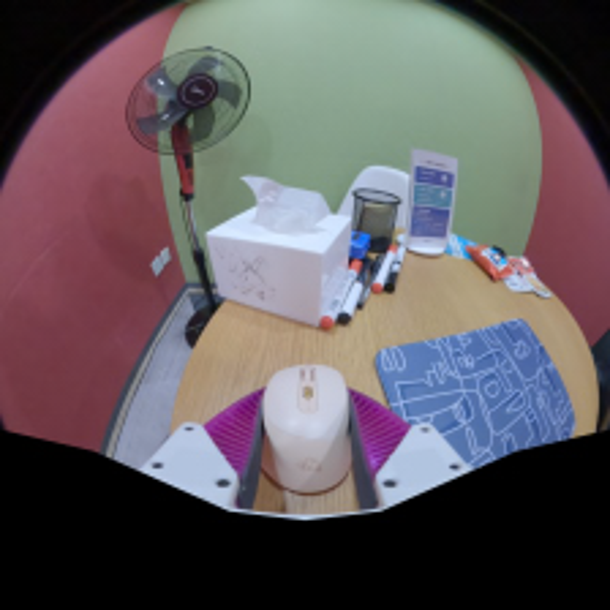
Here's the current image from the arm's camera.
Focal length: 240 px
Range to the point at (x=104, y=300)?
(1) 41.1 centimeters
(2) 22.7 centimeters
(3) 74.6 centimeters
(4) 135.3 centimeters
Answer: (3) 74.6 centimeters
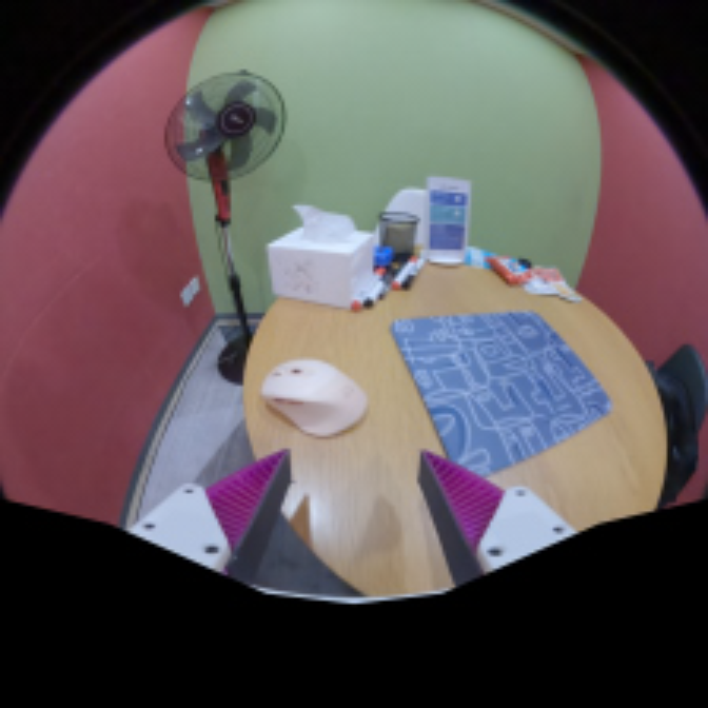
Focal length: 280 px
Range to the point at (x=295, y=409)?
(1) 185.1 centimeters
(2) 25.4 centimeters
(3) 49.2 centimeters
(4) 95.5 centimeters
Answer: (2) 25.4 centimeters
